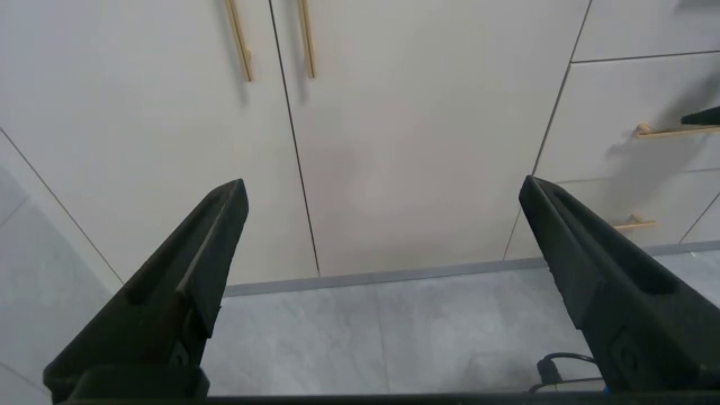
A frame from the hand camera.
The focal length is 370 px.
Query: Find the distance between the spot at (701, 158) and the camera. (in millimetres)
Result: 662 mm
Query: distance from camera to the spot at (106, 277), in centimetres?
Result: 70.5 cm
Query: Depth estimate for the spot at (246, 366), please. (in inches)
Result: 29.2 in
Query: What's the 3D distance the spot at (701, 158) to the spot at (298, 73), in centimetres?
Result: 72.9 cm
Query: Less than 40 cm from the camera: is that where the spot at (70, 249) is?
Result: No
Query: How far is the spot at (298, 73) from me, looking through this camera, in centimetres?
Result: 48.3 cm
